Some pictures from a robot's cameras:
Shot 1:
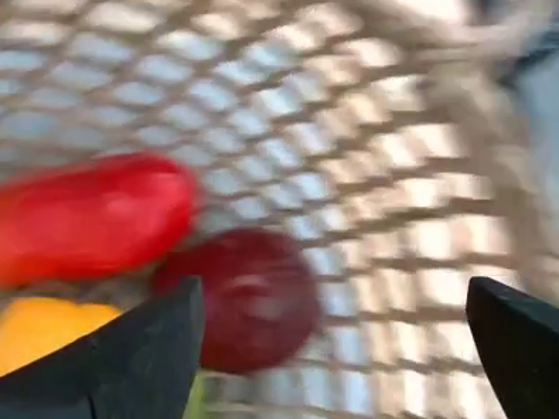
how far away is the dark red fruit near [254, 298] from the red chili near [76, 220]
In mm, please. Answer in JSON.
{"value_mm": 89}
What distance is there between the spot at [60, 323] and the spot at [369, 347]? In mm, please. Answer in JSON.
{"value_mm": 161}
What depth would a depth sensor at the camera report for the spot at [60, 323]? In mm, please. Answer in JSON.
{"value_mm": 190}
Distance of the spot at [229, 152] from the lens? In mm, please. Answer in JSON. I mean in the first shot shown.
{"value_mm": 263}
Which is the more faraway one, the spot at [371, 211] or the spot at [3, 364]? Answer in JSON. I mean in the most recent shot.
{"value": "spot at [371, 211]"}
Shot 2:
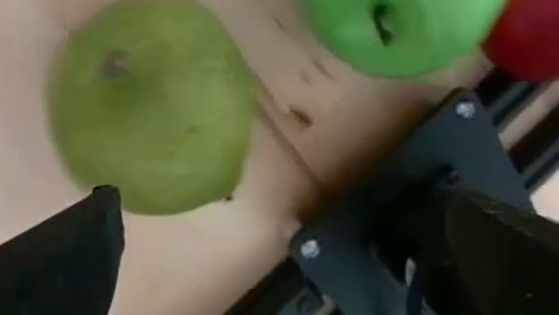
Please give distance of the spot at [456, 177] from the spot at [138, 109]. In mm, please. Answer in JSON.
{"value_mm": 171}
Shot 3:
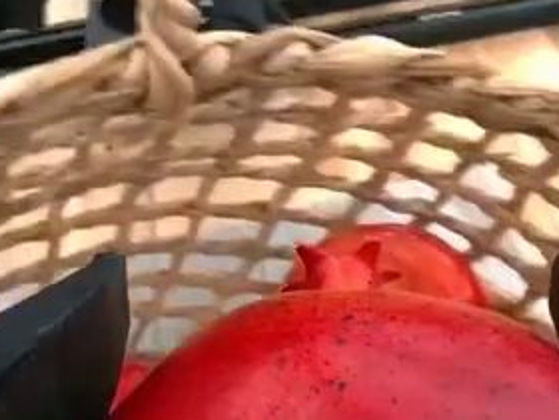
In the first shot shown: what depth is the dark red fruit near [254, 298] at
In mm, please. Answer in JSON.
{"value_mm": 223}
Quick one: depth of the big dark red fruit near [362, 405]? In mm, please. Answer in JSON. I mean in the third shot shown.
{"value_mm": 72}
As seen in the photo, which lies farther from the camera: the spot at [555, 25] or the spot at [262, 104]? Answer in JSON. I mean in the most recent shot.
{"value": "spot at [555, 25]"}
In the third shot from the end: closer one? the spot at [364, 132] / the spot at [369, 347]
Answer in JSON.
{"value": "spot at [364, 132]"}
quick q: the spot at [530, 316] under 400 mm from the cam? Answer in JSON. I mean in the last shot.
{"value": true}
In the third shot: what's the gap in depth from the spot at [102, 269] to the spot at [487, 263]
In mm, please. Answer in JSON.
{"value_mm": 140}
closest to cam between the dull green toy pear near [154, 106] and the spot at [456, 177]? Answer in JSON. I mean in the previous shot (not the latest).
{"value": "dull green toy pear near [154, 106]"}
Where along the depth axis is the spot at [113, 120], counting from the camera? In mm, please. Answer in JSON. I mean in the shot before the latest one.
{"value_mm": 180}
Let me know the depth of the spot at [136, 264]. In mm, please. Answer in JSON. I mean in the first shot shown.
{"value_mm": 230}
